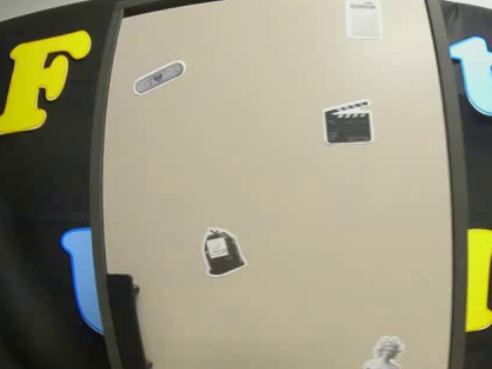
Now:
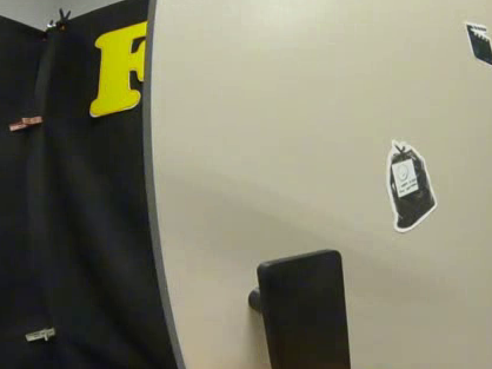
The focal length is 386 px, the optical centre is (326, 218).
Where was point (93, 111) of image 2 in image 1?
out of view
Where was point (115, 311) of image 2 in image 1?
[11, 336]
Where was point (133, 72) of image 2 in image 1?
[42, 90]
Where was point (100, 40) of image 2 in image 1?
[16, 50]
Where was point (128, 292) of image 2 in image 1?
[23, 319]
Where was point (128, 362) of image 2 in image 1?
out of view
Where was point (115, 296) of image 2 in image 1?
[11, 321]
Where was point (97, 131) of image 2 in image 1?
out of view
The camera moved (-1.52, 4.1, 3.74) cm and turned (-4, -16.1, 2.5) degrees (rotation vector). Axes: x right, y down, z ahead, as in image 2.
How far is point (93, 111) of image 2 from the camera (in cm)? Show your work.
Same point in image 1: out of view, so can't triangulate
Depth ≈ 86.1 cm
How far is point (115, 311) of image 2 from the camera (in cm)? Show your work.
Same point in image 1: (11, 336)
Lens distortion: too large to triangulate
Depth ≈ 86.1 cm
